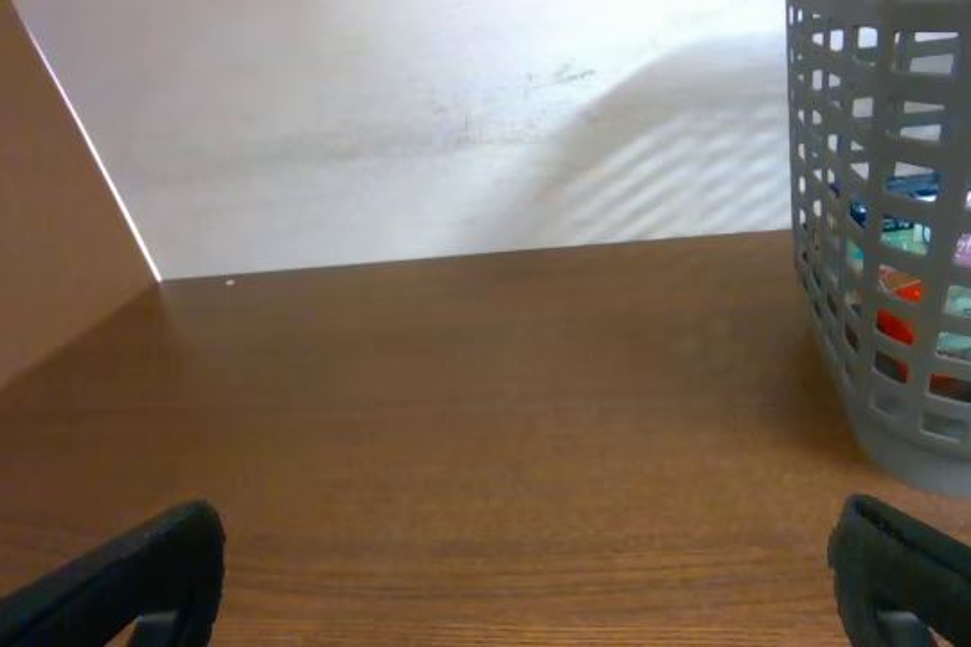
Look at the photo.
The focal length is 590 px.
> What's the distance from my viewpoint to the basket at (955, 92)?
192 mm
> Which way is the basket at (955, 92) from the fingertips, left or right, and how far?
right 136 mm
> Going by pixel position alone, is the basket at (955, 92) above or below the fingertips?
above
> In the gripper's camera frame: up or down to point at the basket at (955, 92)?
up
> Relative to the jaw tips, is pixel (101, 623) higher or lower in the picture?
lower
